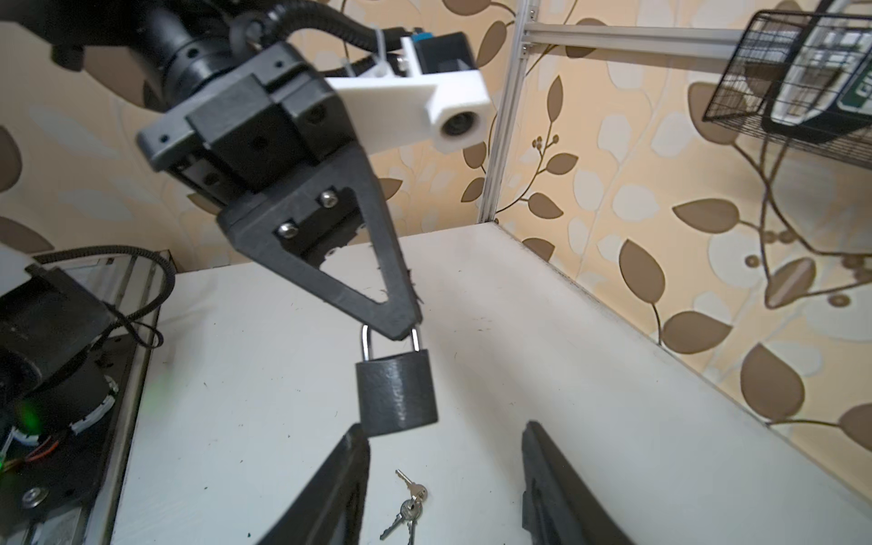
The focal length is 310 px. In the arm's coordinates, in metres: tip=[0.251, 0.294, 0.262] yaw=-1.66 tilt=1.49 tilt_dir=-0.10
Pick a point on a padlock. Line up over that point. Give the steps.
Padlock: pixel (395, 379)
Where the gripper would land: below the picture
Error right in the picture ~ -0.018 m
Error up in the picture ~ 0.031 m
Picture right, in the arm's axes = (cos(yaw), sin(yaw)) = (cos(-1.66), sin(-1.66)) = (-0.089, -0.996)
Picture up, in the arm's axes = (-sin(yaw), cos(yaw)) = (0.996, -0.089)
Move = error right * picture right + error up * picture up = -0.018 * (-0.089, -0.996) + 0.031 * (0.996, -0.089) = (0.032, 0.015) m
New position = tip + move = (0.251, 0.294) + (0.032, 0.015) = (0.283, 0.309) m
Length of the move = sqrt(0.032**2 + 0.015**2) = 0.035 m
Lined up already (within 0.02 m)? 0.035 >= 0.02, so no
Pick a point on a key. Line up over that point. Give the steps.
Key: pixel (419, 492)
Where the gripper would land: below the picture
Error right in the picture ~ 0.012 m
Error up in the picture ~ 0.096 m
Picture right, in the arm's axes = (cos(yaw), sin(yaw)) = (cos(-1.66), sin(-1.66)) = (-0.089, -0.996)
Picture up, in the arm's axes = (-sin(yaw), cos(yaw)) = (0.996, -0.089)
Move = error right * picture right + error up * picture up = 0.012 * (-0.089, -0.996) + 0.096 * (0.996, -0.089) = (0.095, -0.020) m
New position = tip + move = (0.251, 0.294) + (0.095, -0.020) = (0.346, 0.274) m
Length of the move = sqrt(0.095**2 + (-0.020)**2) = 0.097 m
Lined up already (within 0.02 m)? 0.097 >= 0.02, so no
